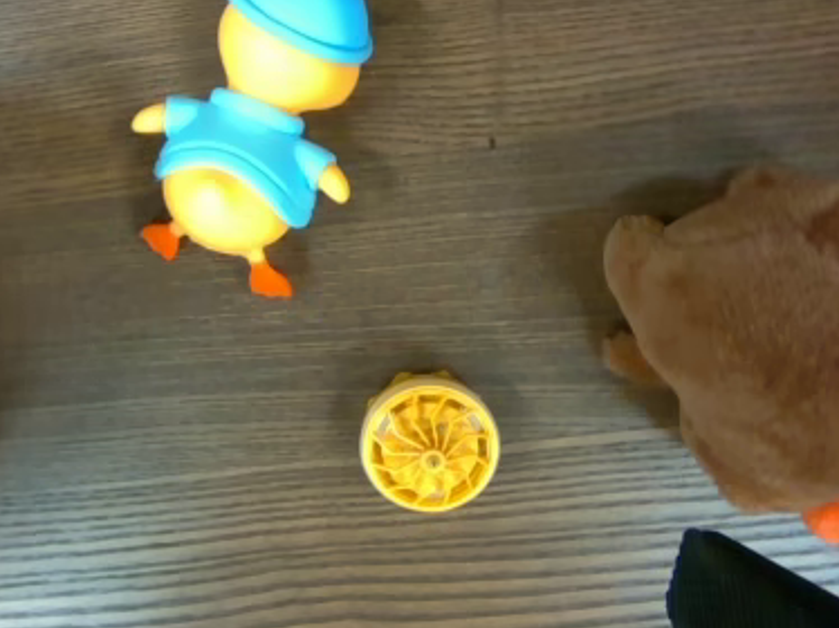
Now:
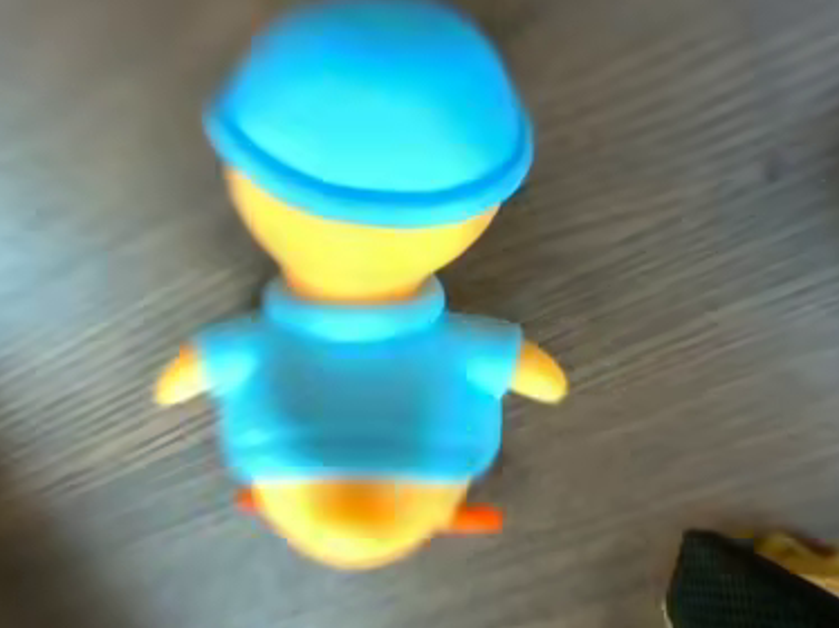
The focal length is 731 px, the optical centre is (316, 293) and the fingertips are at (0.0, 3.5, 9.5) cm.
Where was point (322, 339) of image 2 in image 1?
[235, 114]
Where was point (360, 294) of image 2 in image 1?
[263, 95]
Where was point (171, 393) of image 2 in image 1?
[142, 125]
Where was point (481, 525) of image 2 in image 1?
[276, 290]
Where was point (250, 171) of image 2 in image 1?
[238, 4]
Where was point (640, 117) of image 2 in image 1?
[434, 90]
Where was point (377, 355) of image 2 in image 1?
[260, 133]
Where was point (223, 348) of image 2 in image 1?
[180, 103]
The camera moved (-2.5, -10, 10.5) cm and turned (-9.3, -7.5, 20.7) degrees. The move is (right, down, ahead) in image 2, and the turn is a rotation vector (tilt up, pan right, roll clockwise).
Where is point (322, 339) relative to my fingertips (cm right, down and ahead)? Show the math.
In image 1: (235, 114)
Lens distortion: small
Corrected for the turn = (235, 114) rotated by (9.3, 7.5, -20.7) degrees = (245, 13)
Shift in y = 13 − 339 = -326 px
Pixels from centre = 13 − 293 = -280 px
Depth = (focal length × move down − pixels from centre × move ahead) ÷ shift = (731 × (-10) − (-280) × 10.5) ÷ (-326) = (-7310 − (-2940)) ÷ (-326) = -4370 ÷ (-326) = 13.4 cm
Right of the camera = (x − centre x) × depth ÷ focal length = (322 − 316) × 13.4 ÷ 731 = 0.1 cm
Down from the camera = (y − centre y) × depth ÷ focal length = (339 − 293) × 13.4 ÷ 731 = 0.8 cm
Offset = (right, down, depth) − fingertips = (0.1, 0.8, 13.4) − (0.0, 3.5, 9.5) = (0.1, -2.7, 3.9) cm
Between the fingers? no
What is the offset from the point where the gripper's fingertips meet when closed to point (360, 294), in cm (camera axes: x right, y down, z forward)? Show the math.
In image 1: (263, 95)
Lens distortion: small
Corrected for the turn = (263, 95) rotated by (9.3, 7.5, -20.7) degrees = (265, -18)
Shift in y = -18 − 294 = -312 px
Pixels from centre = -18 − 293 = -311 px
Depth = (focal length × move down − pixels from centre × move ahead) ÷ shift = (731 × (-10) − (-311) × 10.5) ÷ (-312) = (-7310 − (-3265.5)) ÷ (-312) = -4044.5 ÷ (-312) = 13.0 cm
Right of the camera = (x − centre x) × depth ÷ focal length = (360 − 316) × 13.0 ÷ 731 = 0.8 cm
Down from the camera = (y − centre y) × depth ÷ focal length = (294 − 293) × 13.0 ÷ 731 = 0.0 cm
Offset = (right, down, depth) − fingertips = (0.8, 0.0, 13.0) − (0.0, 3.5, 9.5) = (0.8, -3.5, 3.5) cm
Between the fingers? no
